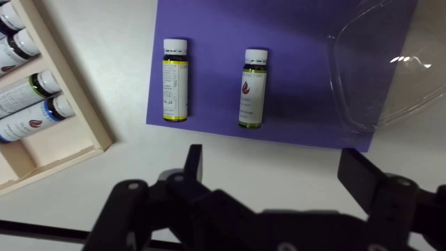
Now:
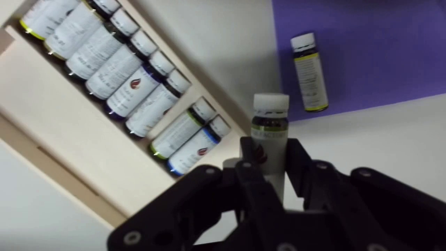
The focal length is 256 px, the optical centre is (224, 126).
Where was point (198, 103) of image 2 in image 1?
[43, 72]
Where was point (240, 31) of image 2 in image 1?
[116, 14]
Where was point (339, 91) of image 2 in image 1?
[208, 110]
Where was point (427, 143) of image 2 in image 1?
[285, 189]
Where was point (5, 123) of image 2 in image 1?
out of view
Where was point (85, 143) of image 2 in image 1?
out of view
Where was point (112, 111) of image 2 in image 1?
out of view
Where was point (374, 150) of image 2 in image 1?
[232, 180]
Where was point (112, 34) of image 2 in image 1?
out of view
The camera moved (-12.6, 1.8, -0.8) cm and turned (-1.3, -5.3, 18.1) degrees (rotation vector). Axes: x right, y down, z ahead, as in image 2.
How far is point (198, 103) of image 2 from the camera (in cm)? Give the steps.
Same point in image 1: (43, 72)
Lens distortion: small
Corrected for the turn = (43, 72) rotated by (1.3, 5.3, -18.1) degrees = (68, 122)
Disparity in x = 68 - 198 = -130 px
Pixels from centre = 68 - 224 = -156 px
Depth = (focal length * move right - pixels from centre * move ahead) / disparity = (256 * (-12.6) - (-156) * (-0.8)) / (-130) = (-3225.6 - 124.8) / (-130) = -3350.4 / (-130) = 25.8 cm
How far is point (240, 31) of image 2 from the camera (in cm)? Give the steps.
Same point in image 1: (116, 14)
Lens distortion: small
Corrected for the turn = (116, 14) rotated by (1.3, 5.3, -18.1) degrees = (113, 46)
Disparity in x = 113 - 240 = -127 px
Pixels from centre = 113 - 224 = -111 px
Depth = (focal length * move right - pixels from centre * move ahead) / disparity = (256 * (-12.6) - (-111) * (-0.8)) / (-127) = (-3225.6 - 88.8) / (-127) = -3314.4 / (-127) = 26.1 cm
